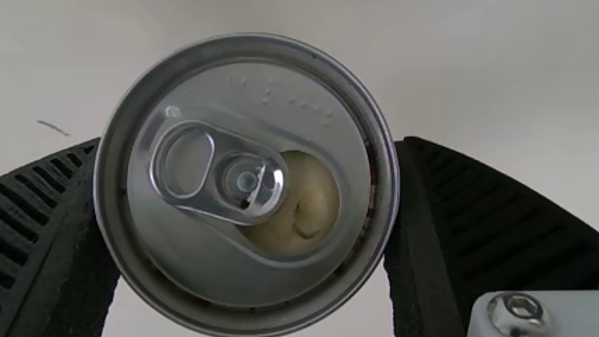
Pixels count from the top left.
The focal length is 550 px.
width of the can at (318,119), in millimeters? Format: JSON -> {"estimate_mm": 53}
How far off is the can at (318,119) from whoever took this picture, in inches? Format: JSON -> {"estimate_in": 4}
